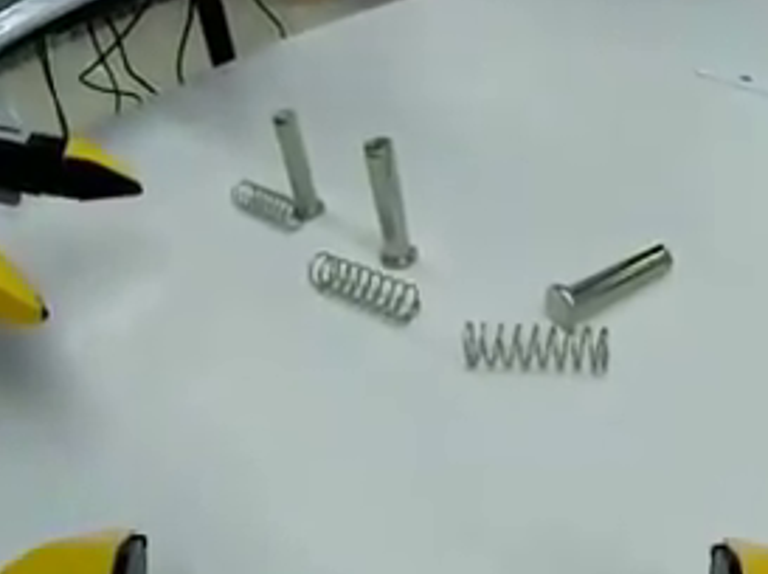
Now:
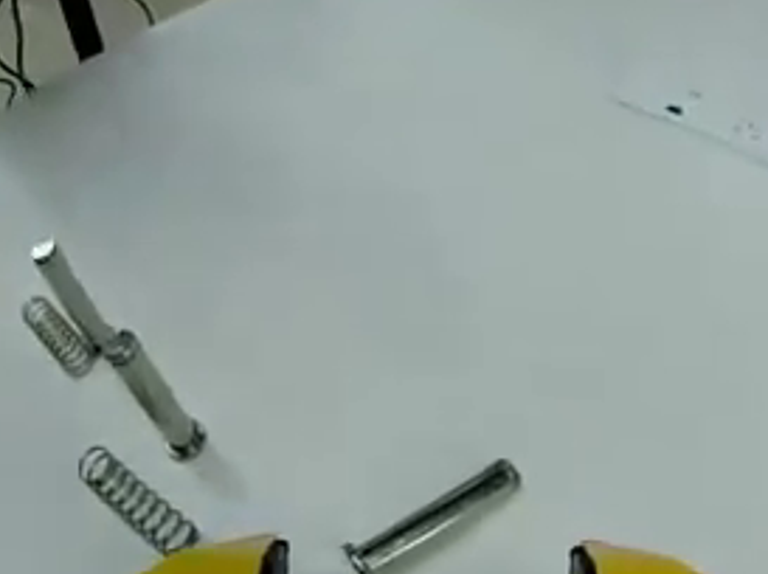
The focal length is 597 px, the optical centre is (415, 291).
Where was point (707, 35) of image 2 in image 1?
out of view
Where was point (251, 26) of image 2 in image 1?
[385, 34]
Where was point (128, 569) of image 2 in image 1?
[351, 342]
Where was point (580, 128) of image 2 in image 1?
[676, 89]
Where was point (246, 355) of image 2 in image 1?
[442, 210]
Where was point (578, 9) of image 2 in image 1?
[660, 21]
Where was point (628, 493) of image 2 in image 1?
[754, 279]
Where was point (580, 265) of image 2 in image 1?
[691, 161]
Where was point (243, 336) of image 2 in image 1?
[437, 200]
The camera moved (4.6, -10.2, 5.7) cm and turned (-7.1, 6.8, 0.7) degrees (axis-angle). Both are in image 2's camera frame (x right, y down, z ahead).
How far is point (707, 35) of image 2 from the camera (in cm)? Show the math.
In image 1: out of view, so can't triangulate
Depth by eye ~ 43.5 cm
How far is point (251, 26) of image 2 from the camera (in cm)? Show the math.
In image 1: (385, 34)
Lens distortion: too large to triangulate
Depth by eye ~ 48.6 cm
